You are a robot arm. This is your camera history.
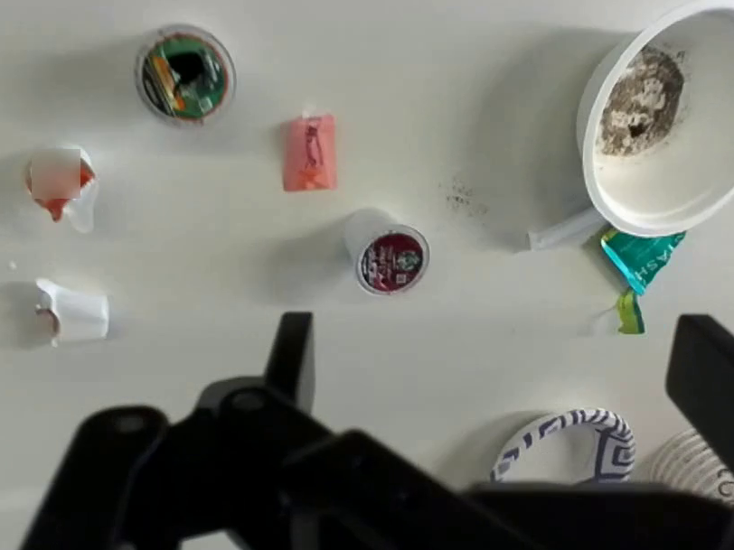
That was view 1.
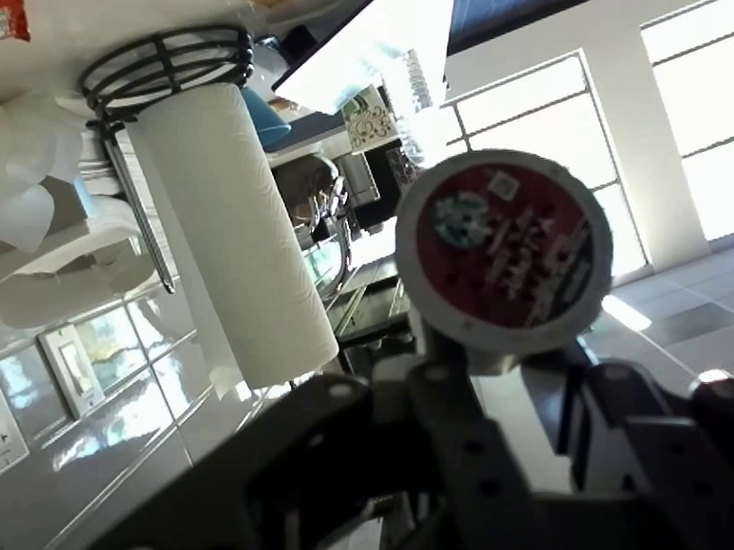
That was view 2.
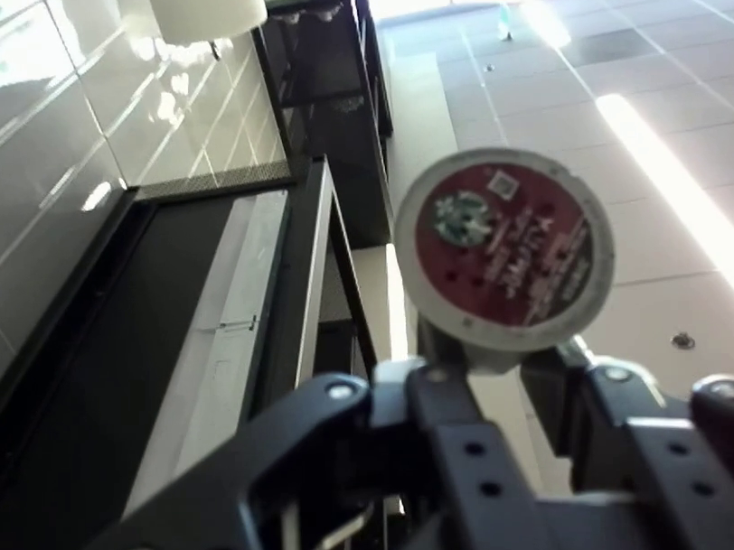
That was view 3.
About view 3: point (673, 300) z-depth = 2.09 meters
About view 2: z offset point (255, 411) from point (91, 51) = 0.79 meters
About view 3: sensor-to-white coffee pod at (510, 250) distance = 0.14 meters
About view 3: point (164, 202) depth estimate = 1.01 meters
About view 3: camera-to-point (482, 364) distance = 0.14 meters
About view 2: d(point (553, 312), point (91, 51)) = 0.49 meters
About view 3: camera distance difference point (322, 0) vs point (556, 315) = 1.79 meters
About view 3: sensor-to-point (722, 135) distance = 2.76 meters
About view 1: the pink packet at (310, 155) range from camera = 0.39 meters
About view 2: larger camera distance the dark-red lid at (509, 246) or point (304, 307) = point (304, 307)
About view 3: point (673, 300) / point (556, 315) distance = 2.17 meters
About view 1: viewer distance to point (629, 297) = 0.55 meters
